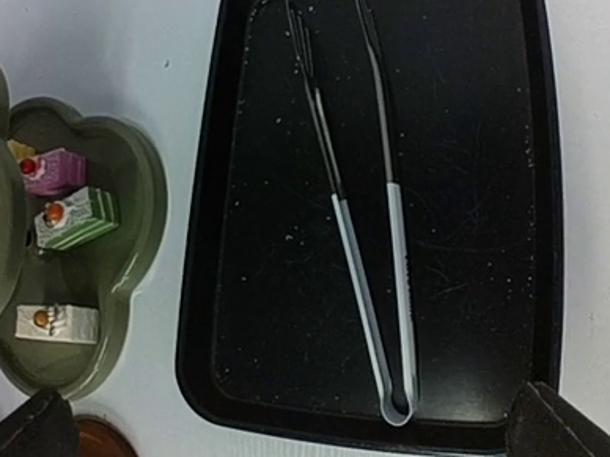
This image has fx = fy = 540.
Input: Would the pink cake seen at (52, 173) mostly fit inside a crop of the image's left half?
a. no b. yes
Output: b
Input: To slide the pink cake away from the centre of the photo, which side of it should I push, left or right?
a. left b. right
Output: b
